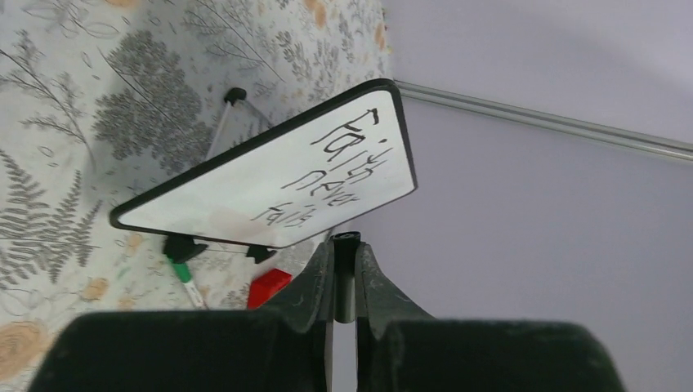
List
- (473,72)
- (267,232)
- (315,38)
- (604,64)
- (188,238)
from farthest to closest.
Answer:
(473,72)
(604,64)
(315,38)
(267,232)
(188,238)

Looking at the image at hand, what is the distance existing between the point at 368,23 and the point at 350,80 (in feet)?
0.334

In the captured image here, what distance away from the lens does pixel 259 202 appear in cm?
29.9

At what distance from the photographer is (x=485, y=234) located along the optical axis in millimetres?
811

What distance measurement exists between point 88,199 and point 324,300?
9.10 inches

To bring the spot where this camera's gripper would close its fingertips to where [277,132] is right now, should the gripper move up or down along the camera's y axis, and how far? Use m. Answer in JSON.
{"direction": "up", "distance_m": 0.058}

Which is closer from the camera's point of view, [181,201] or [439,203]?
[181,201]

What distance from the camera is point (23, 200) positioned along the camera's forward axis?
0.656 ft

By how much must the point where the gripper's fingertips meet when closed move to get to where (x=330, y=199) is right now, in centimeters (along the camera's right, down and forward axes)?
(-1.6, -1.9, 21.6)

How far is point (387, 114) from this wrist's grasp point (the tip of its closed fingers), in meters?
0.120

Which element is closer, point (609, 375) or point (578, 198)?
point (609, 375)

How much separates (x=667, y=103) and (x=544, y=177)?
0.251 meters

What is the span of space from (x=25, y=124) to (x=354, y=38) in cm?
48.0

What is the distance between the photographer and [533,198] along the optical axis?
2.651ft

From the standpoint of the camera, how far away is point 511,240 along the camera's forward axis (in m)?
0.796

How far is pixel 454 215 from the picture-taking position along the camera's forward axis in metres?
0.836

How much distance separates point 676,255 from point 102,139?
987mm

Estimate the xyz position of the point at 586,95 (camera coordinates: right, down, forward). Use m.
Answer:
(0.490, -0.215, 0.715)

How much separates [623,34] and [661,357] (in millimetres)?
613

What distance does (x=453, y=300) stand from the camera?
792mm

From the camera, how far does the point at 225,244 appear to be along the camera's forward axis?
408mm

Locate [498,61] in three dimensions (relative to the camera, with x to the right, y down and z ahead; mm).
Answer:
(308, -282, 713)

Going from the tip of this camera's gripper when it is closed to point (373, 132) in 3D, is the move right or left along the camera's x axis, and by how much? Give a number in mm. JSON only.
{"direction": "right", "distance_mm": 20}

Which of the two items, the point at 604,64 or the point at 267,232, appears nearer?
the point at 267,232

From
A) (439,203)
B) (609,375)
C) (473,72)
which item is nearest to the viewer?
(609,375)

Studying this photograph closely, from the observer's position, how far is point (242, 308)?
1.576 ft

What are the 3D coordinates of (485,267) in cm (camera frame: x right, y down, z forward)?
(31.0, 15.4, 79.4)
